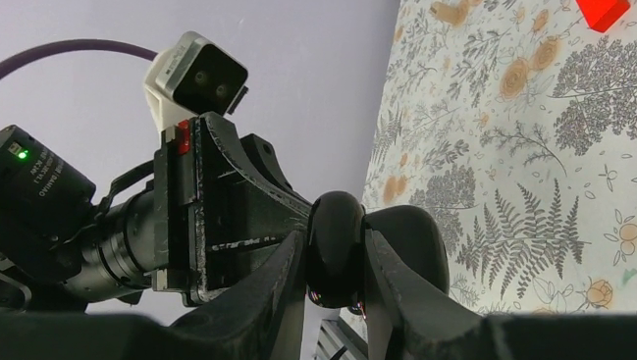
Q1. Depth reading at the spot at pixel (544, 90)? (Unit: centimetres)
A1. 36.0 centimeters

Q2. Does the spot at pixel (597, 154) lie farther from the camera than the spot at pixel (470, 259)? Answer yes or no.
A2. no

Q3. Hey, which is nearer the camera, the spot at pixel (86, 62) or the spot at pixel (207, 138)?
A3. the spot at pixel (207, 138)

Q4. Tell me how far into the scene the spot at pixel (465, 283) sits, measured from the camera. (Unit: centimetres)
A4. 40.8 centimeters

